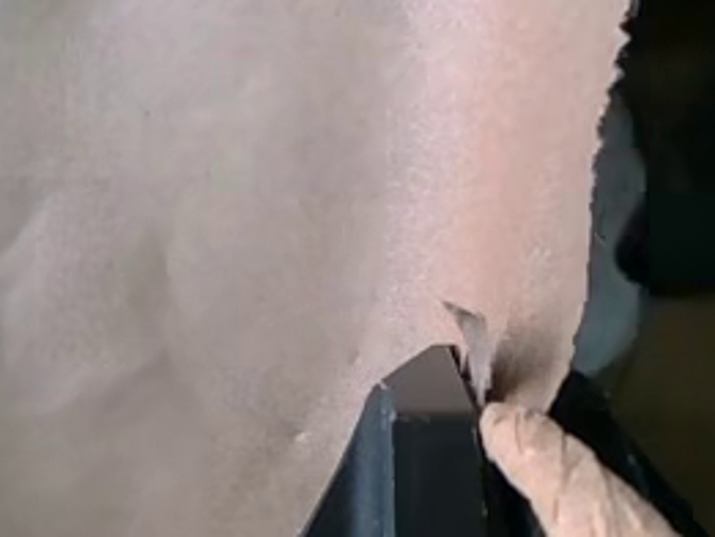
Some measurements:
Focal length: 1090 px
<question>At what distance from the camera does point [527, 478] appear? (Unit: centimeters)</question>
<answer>6.7 centimeters</answer>
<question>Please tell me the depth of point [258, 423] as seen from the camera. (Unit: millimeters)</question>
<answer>111 millimeters</answer>
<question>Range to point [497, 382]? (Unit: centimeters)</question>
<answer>8.0 centimeters</answer>
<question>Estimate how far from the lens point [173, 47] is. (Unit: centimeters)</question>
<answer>12.4 centimeters</answer>
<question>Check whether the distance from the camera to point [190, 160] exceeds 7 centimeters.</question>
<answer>yes</answer>
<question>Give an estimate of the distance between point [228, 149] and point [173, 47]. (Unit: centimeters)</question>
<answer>1.4 centimeters</answer>
